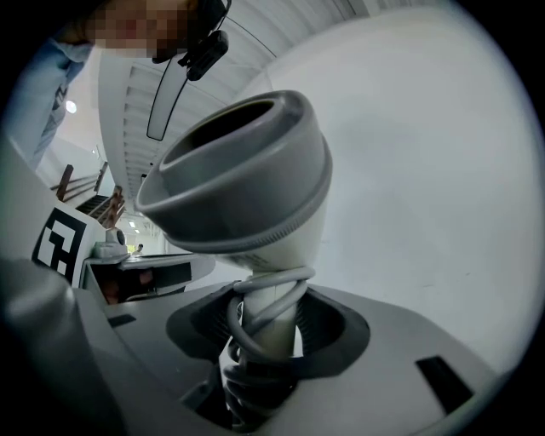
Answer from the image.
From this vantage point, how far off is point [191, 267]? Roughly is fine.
I'd estimate 12 cm.

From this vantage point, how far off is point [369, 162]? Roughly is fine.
I'd estimate 28 cm.

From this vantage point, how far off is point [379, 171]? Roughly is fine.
I'd estimate 26 cm.

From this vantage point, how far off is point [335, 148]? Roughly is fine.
I'd estimate 34 cm.

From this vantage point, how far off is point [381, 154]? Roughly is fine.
I'd estimate 25 cm.

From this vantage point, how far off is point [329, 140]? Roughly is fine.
I'd estimate 35 cm.

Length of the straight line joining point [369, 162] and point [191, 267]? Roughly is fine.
Just about 43 cm.

